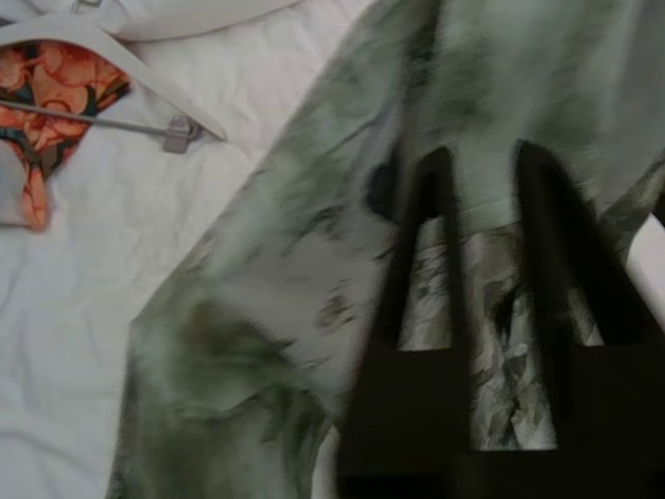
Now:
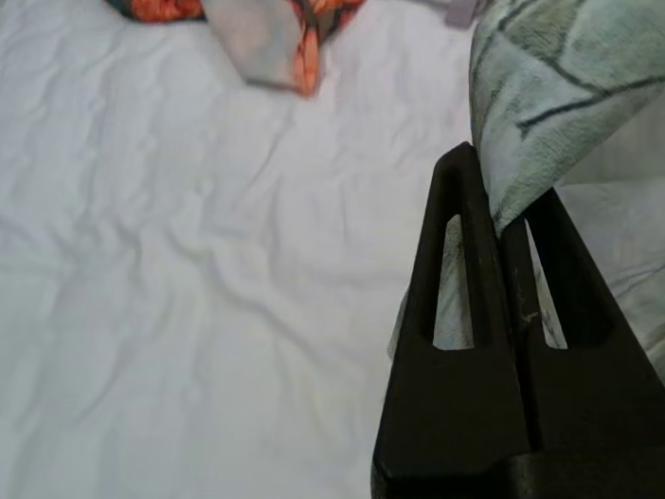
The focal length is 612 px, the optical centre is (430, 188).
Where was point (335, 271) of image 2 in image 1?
[89, 387]
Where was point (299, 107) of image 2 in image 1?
[33, 243]
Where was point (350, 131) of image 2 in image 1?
[86, 259]
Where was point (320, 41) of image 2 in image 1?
[45, 177]
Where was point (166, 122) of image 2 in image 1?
out of view
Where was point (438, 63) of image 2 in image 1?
[160, 187]
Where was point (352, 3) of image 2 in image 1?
[73, 137]
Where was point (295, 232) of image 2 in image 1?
[45, 360]
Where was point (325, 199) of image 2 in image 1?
[70, 325]
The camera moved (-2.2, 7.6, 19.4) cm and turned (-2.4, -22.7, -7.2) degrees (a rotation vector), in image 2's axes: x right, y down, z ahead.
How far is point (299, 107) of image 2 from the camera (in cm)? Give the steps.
Match in image 1: (33, 243)
Lens distortion: small
Without the rotation = (33, 243) rotated by (2.4, 22.7, 7.2) degrees = (317, 182)
Parallax in y = 182 - 107 = 75 px
Pixels from centre = 182 - 188 = -6 px
Depth = (focal length * move down - pixels from centre * move ahead) / parallax = (612 * 7.6 - (-6) * 19.4) / 75 = (4651.2 - (-116.4)) / 75 = 4767.6 / 75 = 63.6 cm
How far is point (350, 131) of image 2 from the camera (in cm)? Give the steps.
Match in image 1: (86, 259)
Lens distortion: small
Without the rotation = (86, 259) rotated by (2.4, 22.7, 7.2) degrees = (355, 202)
Parallax in y = 202 - 131 = 71 px
Pixels from centre = 202 - 188 = 14 px
Depth = (focal length * move down - pixels from centre * move ahead) / parallax = (612 * 7.6 - 14 * 19.4) / 71 = (4651.2 - 271.6) / 71 = 4379.6 / 71 = 61.7 cm
